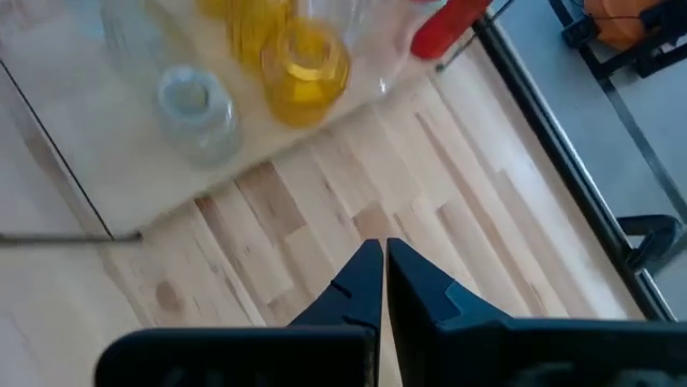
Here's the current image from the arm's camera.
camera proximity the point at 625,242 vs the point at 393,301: the point at 393,301
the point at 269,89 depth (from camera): 0.284 m
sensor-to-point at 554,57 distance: 1.606 m
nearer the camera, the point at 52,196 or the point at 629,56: the point at 52,196
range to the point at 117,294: 0.327 m
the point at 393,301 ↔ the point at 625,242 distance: 0.501 m
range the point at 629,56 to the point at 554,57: 0.296 m
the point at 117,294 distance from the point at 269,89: 0.241 m
